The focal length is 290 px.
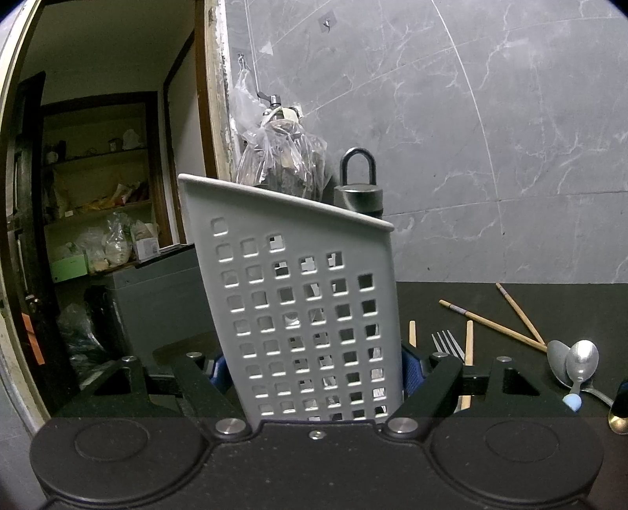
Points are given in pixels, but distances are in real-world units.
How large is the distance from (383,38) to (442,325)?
1.881ft

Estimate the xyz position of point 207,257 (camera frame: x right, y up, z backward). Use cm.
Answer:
(-4.0, 0.5, -10.4)

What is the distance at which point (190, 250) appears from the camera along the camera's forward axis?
3.481 feet

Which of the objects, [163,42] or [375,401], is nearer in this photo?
[375,401]

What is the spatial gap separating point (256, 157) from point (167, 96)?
5.455ft

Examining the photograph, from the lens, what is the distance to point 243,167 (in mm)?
543

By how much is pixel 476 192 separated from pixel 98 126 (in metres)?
2.17

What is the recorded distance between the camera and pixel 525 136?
34.7cm

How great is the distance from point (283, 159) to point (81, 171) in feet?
5.63

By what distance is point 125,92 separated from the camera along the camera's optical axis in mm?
1421

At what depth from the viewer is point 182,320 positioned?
102.2 centimetres

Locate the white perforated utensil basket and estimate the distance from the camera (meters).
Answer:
(298,297), 0.105 meters

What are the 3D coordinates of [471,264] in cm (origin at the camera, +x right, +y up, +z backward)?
(27.9, 1.3, -48.2)

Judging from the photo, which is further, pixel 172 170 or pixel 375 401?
pixel 172 170

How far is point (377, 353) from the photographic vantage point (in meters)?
0.11

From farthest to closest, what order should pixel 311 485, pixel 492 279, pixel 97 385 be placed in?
pixel 492 279, pixel 97 385, pixel 311 485

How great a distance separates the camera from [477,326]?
0.30m

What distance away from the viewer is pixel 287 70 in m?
0.69

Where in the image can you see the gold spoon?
(617,422)
